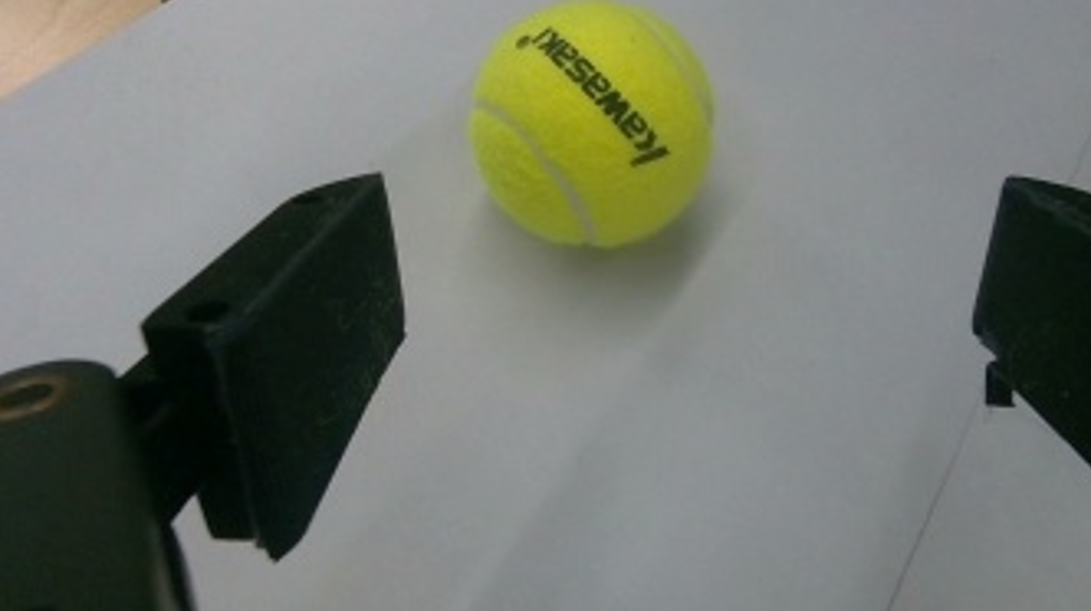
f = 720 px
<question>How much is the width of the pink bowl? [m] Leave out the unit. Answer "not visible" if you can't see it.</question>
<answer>not visible</answer>
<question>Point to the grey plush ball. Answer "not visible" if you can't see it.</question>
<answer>not visible</answer>
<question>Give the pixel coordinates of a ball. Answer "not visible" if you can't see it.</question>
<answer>x=589, y=123</answer>
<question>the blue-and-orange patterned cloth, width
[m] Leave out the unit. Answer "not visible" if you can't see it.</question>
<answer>not visible</answer>
